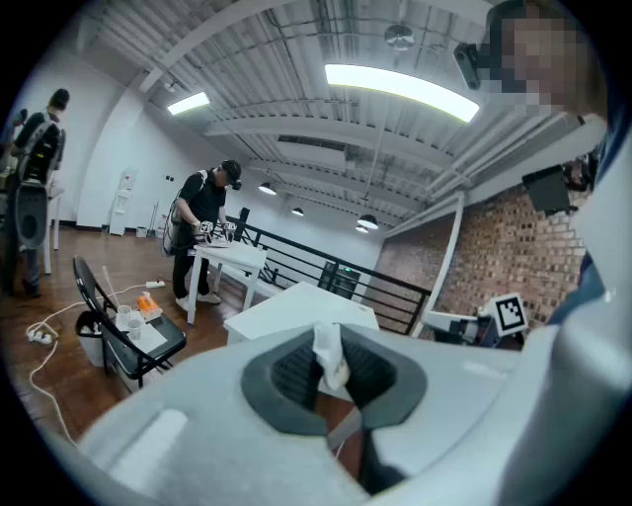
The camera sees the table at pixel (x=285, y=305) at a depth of 67.6 cm.
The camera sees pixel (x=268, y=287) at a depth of 233.6 cm.
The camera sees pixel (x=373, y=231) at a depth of 498.5 cm.
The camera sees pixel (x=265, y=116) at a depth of 213.1 cm.
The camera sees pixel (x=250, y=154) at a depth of 390.7 cm.
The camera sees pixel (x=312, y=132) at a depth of 196.0 cm.
